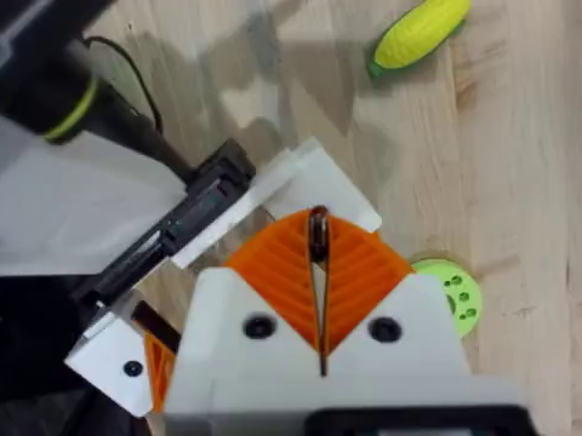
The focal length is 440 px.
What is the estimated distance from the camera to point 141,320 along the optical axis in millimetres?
245

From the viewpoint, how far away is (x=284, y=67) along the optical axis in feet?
1.19

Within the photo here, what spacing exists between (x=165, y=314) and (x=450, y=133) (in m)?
0.32

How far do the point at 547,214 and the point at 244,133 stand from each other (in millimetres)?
286

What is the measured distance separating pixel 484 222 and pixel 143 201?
327 mm

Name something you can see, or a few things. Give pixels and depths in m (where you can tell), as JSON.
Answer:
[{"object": "small dark screw", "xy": [317, 240], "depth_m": 0.179}, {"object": "yellow corn", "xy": [422, 32], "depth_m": 0.325}, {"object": "green disc", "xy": [449, 291]}]

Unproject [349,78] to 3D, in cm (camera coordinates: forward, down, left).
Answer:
(36.5, -11.7, -4.9)

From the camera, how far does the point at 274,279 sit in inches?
6.50

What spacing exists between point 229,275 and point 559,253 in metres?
0.38

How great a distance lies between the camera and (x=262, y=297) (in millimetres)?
157

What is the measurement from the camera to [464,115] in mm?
373

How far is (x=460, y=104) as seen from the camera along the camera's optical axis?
370mm

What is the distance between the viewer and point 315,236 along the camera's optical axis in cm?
18.0

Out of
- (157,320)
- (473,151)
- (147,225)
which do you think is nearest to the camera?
(147,225)

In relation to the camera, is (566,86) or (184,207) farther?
(566,86)

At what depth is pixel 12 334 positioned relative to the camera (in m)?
1.46

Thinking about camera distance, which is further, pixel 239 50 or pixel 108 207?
pixel 239 50

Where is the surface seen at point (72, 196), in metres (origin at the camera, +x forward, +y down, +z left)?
(0.148, -0.007, 0.071)
